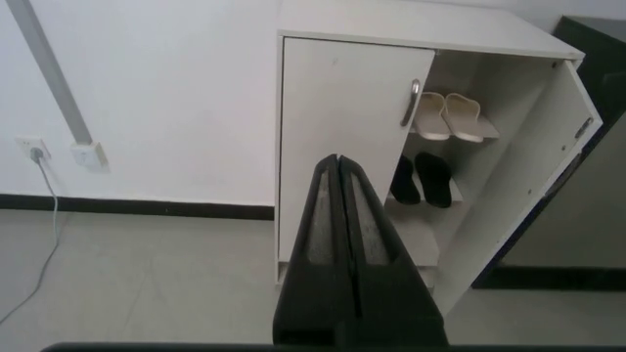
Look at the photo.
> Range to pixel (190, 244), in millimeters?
Approx. 1040 mm
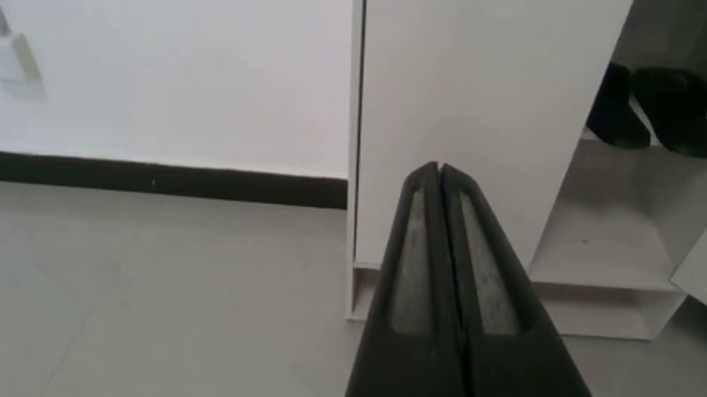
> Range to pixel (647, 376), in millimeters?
Approx. 728 mm
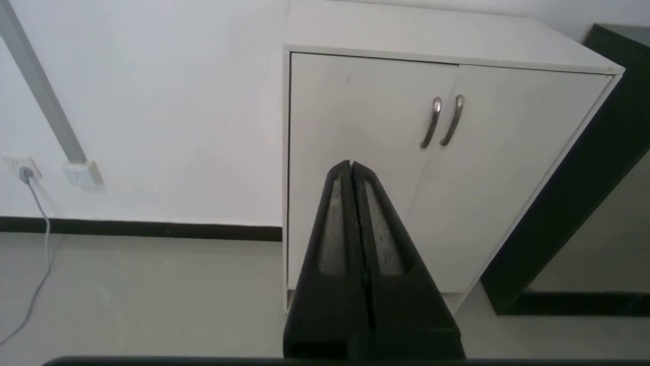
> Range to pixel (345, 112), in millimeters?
Approx. 497 mm
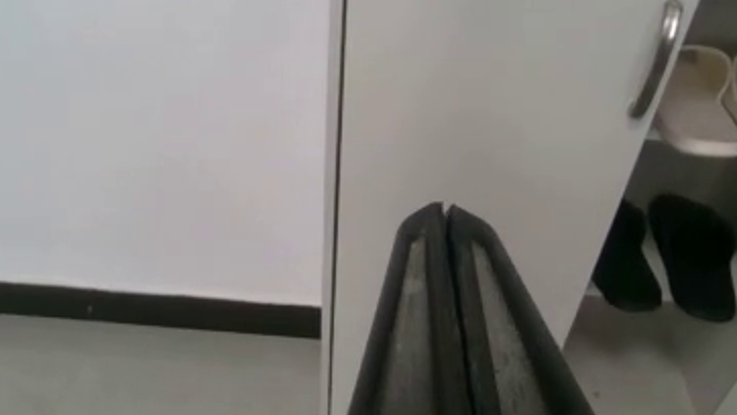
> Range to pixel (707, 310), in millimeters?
Approx. 698 mm
